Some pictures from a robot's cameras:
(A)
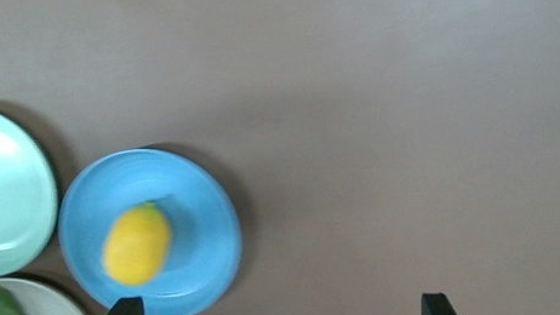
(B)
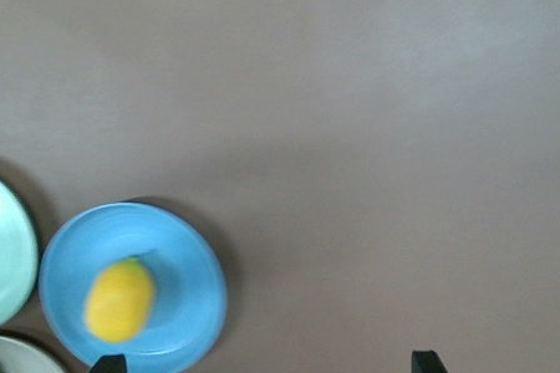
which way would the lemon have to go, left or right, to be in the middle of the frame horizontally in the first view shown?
Right
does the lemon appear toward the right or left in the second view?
Left
